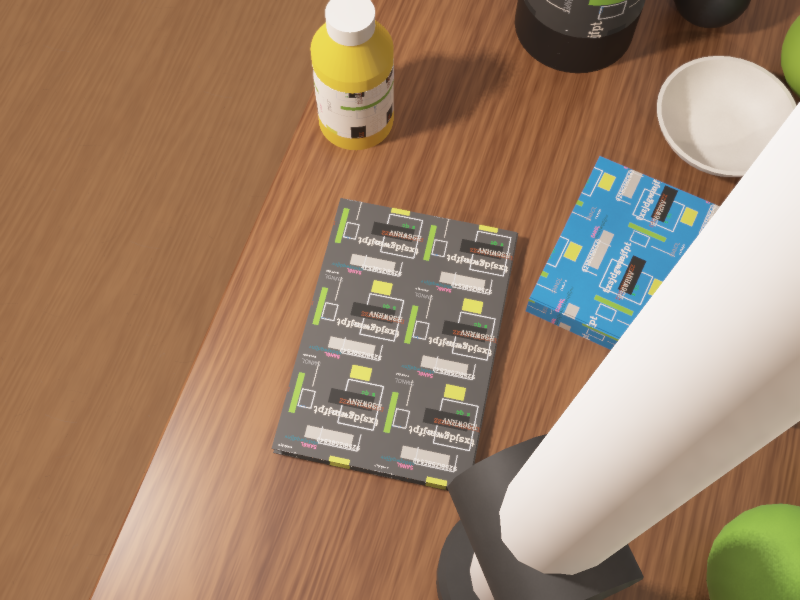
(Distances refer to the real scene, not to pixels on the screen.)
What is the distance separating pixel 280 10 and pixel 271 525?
1503 millimetres

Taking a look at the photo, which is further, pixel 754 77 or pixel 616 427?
pixel 754 77

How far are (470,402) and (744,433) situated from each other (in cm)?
37.1

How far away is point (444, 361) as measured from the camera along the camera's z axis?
632mm

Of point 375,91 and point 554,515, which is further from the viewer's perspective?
point 375,91

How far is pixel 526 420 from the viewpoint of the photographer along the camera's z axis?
2.062ft

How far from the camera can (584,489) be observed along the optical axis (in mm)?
330

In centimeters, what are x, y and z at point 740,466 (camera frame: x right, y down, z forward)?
(20.7, 10.1, 61.8)

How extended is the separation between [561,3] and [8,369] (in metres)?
1.252

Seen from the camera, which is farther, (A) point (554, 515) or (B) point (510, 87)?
(B) point (510, 87)

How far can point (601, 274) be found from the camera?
64.6 cm

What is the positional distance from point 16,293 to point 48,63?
1.529ft

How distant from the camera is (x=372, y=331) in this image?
2.100ft

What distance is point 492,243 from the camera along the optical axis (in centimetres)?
66.6

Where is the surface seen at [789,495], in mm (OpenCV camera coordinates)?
(234, 118, 611)

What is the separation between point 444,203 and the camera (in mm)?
690

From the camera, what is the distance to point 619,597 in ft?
1.923
